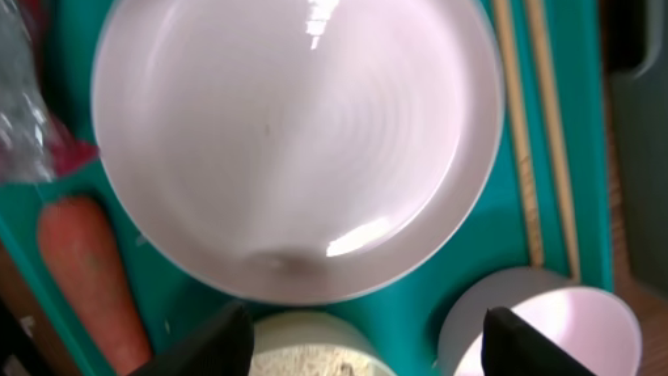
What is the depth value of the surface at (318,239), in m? 0.239 metres
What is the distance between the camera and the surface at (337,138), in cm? 22.3 centimetres
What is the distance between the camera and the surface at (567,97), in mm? 228 millimetres
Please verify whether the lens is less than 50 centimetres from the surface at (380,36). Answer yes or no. yes
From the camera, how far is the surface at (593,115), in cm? 22.2 centimetres
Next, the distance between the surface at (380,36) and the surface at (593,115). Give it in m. 0.127 metres
